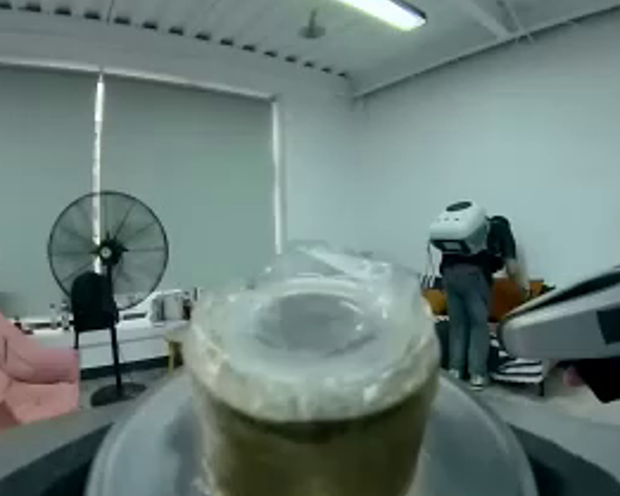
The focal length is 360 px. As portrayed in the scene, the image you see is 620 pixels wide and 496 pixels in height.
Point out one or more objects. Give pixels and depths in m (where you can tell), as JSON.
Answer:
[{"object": "clear container", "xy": [310, 411]}, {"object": "standing fan", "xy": [105, 257], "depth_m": 2.262}]

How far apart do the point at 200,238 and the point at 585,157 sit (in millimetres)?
3477

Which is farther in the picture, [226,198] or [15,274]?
[226,198]

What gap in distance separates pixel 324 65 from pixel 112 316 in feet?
11.027

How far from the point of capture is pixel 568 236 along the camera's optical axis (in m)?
2.558

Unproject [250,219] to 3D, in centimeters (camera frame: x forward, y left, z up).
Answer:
(373.6, 62.5, 29.8)

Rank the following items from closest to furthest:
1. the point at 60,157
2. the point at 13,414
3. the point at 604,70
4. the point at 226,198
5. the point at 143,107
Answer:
the point at 13,414 < the point at 604,70 < the point at 60,157 < the point at 143,107 < the point at 226,198

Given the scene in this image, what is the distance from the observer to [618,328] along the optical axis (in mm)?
146

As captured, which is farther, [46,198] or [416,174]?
[416,174]

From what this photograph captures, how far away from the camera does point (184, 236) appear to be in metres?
3.342

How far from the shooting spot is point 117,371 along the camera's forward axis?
237.9cm

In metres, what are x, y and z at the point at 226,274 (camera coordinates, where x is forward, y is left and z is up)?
(3.599, 0.844, -0.271)

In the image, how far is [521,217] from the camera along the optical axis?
2.875 metres

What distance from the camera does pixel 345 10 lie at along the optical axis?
2663mm

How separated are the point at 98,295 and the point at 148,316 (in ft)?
1.715

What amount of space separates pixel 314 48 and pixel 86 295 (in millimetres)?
3183

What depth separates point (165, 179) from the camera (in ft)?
10.531

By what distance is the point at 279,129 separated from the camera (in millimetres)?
3804
